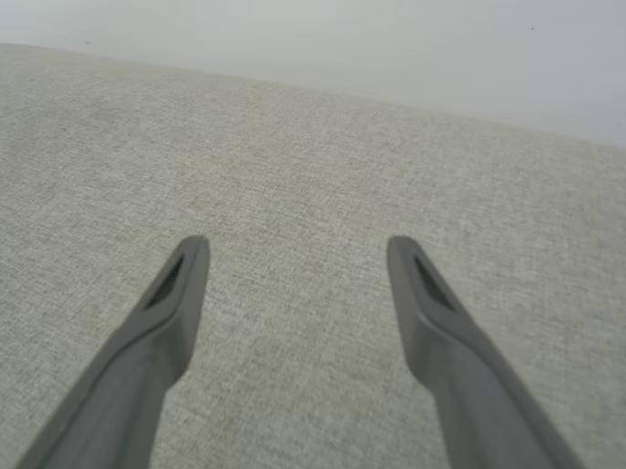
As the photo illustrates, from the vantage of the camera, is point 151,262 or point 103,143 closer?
point 151,262

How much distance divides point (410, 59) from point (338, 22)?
7.9 cm

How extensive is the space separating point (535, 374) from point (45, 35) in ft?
2.427

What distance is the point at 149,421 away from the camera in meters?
0.071

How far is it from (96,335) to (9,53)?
1.224ft

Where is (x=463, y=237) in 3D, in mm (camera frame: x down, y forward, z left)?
(1, 194, -64)

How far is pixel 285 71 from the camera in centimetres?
49.3

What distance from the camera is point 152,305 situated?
3.35 inches

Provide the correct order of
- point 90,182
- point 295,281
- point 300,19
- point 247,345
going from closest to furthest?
1. point 247,345
2. point 295,281
3. point 90,182
4. point 300,19

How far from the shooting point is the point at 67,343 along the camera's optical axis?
0.510 ft

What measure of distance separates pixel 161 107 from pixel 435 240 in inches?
7.86

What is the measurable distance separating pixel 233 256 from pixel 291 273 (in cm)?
2.6

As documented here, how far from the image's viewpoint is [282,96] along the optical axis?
0.304m

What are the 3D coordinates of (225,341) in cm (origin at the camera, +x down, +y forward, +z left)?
(3.7, 15.6, 3.1)

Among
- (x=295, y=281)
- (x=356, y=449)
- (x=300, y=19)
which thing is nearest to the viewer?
(x=356, y=449)

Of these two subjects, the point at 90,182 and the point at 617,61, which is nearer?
the point at 90,182

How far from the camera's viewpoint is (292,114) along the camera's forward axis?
282 millimetres

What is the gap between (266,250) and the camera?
0.187 m

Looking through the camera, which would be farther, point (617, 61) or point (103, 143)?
point (617, 61)

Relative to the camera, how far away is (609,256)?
7.31 inches

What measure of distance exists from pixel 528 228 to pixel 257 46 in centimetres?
38.7

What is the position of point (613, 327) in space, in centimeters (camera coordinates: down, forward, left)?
(3.3, 16.0, -10.5)

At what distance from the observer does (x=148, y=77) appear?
33.0 cm
